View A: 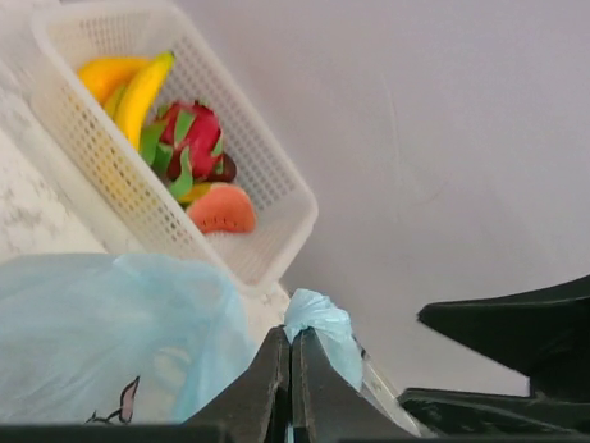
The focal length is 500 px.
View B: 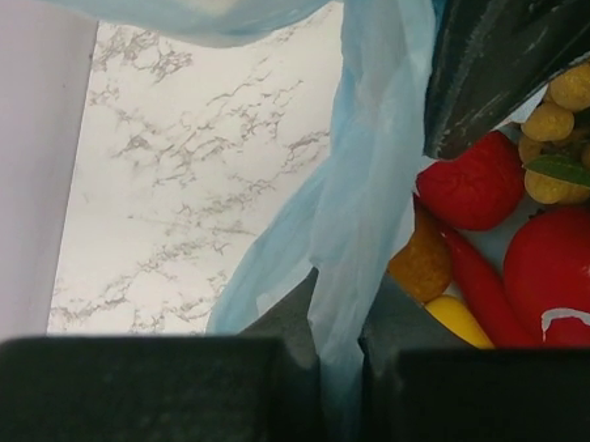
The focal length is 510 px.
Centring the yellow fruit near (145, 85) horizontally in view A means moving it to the right.
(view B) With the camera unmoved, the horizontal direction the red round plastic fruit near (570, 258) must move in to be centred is left.
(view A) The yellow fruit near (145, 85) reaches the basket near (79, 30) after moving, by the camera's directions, 6.6 cm left, 5.3 cm up and 0.9 cm back.
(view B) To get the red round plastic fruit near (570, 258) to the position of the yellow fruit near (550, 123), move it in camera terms 1.7 cm left, 7.2 cm up and 1.5 cm back.
